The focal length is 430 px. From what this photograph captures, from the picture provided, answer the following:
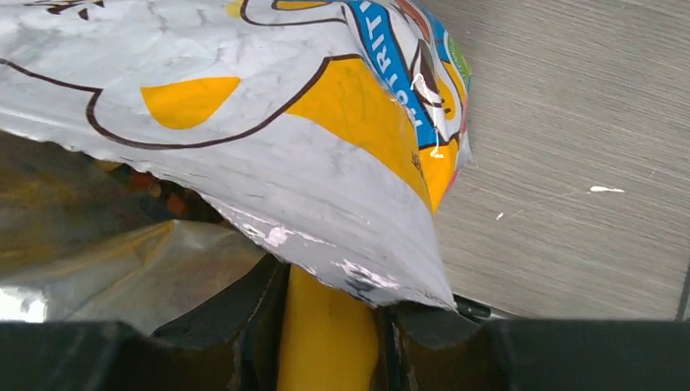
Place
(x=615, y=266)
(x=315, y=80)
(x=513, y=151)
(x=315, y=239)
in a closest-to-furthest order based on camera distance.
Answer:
(x=315, y=239), (x=315, y=80), (x=513, y=151), (x=615, y=266)

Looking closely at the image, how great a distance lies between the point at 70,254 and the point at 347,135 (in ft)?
0.513

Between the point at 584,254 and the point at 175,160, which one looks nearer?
the point at 175,160

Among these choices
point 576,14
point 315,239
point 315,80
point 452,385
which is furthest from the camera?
point 576,14

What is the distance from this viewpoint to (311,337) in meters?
0.093

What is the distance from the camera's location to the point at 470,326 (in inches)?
3.00

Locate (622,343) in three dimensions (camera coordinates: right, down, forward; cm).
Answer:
(2.2, 1.2, 3.4)

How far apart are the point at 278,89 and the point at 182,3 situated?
0.051 metres

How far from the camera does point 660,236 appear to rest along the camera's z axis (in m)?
0.380

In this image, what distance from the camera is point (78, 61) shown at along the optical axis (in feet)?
0.348

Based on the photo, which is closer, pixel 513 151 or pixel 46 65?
pixel 46 65

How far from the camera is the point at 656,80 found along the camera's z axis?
0.330m

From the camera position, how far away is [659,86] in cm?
33.2

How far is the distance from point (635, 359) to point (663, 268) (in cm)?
45.3

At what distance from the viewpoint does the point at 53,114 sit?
91mm

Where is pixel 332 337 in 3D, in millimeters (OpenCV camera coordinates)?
(-3, 32, 94)

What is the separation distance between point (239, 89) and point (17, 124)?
0.159ft

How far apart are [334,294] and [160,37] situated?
81 mm

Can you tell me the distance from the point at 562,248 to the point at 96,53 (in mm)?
403

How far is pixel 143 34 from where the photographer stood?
0.113 metres

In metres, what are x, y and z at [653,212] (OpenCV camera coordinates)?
(0.268, 0.015, 0.372)

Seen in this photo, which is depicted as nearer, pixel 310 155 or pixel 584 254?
pixel 310 155

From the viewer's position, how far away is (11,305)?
166 millimetres
